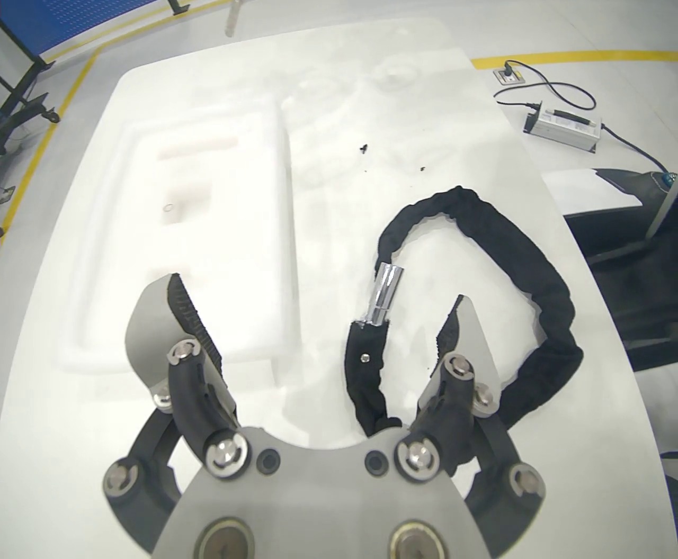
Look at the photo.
The distance from the camera to the spot at (401, 50) exceeds that to the white foam tray at (253, 158) by 0.106 metres.
The camera is separated from the spot at (508, 190) by 0.260 metres.
The real-world distance between the white foam tray at (253, 158) and the spot at (300, 231) is approximately 0.095 metres.
The distance from the camera to the spot at (536, 389) comes out to 0.172 metres.
